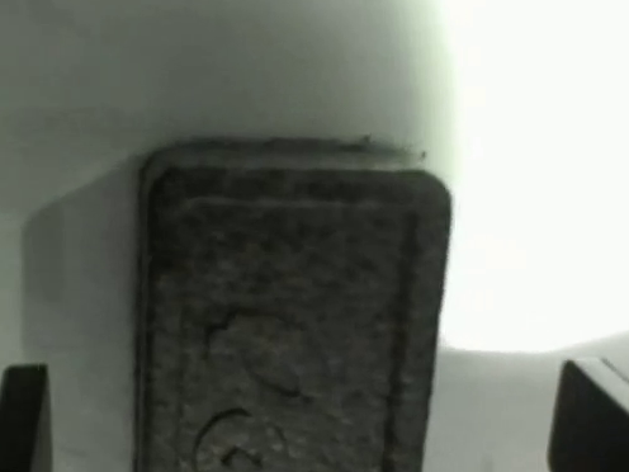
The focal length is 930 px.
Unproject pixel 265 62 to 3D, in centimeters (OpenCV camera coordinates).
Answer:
(-0.9, -3.2, 17.5)

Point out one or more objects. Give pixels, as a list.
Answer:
- board eraser (292, 287)

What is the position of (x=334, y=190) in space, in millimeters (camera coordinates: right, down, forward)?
(3, -7, 160)

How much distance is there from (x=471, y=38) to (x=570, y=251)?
0.145 ft

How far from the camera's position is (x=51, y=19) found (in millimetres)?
169

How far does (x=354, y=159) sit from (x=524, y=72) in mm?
36

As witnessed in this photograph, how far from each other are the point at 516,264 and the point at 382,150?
0.03m

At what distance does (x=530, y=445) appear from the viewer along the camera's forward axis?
0.19m

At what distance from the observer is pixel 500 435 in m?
0.19

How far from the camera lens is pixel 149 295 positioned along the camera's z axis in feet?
0.53

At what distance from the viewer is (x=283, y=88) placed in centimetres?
17.6

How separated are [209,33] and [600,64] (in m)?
0.07

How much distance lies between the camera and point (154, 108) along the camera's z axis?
17.4 centimetres

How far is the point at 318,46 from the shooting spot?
0.575 ft

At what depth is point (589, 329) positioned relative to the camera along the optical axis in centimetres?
19.0
